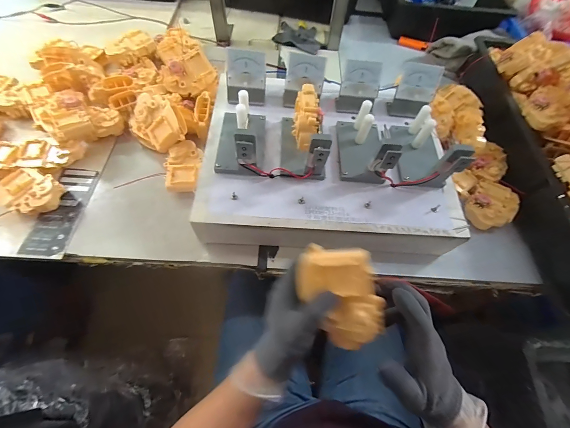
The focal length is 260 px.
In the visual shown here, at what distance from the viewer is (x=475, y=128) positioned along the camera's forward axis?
19.07 inches

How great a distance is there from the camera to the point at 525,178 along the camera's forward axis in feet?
1.517

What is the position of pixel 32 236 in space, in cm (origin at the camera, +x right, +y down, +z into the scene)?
(-39.5, 3.6, 41.2)

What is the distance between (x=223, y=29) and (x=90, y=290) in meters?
1.062

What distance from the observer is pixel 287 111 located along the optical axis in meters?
0.477

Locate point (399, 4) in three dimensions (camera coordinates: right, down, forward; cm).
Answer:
(30.2, -55.3, 70.9)

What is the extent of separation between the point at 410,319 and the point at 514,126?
18.55 inches

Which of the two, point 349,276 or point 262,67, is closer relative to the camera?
point 349,276

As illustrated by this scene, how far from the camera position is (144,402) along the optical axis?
561 mm

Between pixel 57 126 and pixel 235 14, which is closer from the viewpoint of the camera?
pixel 57 126

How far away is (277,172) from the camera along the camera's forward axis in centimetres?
40.4

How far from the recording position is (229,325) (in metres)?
0.542

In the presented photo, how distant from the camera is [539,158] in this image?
43.1 cm

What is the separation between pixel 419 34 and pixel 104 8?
2.847 ft

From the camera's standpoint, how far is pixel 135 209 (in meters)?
0.457

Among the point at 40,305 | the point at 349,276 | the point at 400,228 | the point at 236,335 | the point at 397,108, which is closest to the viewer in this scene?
the point at 349,276

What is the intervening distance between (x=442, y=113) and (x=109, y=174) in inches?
26.09

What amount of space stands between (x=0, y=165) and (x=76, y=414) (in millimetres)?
422

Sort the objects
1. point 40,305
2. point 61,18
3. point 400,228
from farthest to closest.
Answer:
point 40,305 > point 61,18 > point 400,228

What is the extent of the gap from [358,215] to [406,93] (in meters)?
0.248

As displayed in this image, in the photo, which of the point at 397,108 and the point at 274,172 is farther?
the point at 397,108

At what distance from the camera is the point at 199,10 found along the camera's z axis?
0.772 metres

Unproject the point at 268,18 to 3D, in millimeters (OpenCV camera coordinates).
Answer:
(-49, -576, 790)
